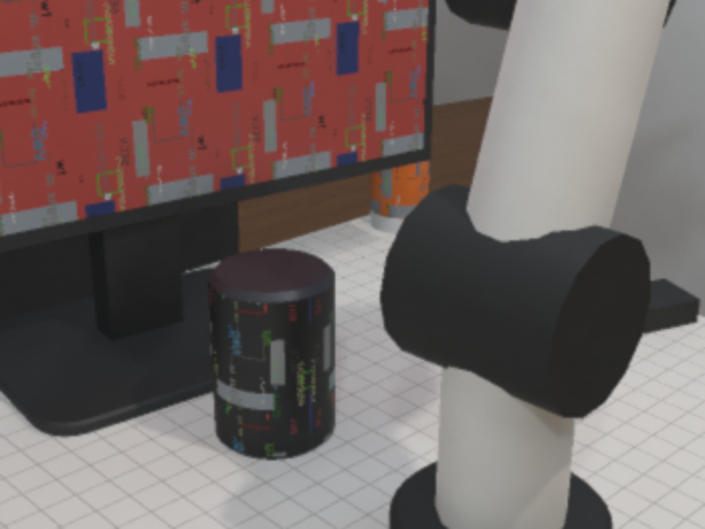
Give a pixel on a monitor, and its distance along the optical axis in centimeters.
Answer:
(102,39), 70.8 centimeters

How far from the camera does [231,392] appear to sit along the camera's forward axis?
0.660 metres

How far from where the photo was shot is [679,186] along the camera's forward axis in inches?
47.85

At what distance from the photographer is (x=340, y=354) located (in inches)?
31.47

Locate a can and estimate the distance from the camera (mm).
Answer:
(273,352), 641 mm

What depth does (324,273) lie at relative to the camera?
656 millimetres

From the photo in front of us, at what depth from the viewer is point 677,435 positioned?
0.698 meters

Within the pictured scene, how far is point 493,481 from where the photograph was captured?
0.523 metres

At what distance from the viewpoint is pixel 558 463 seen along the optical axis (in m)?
0.528
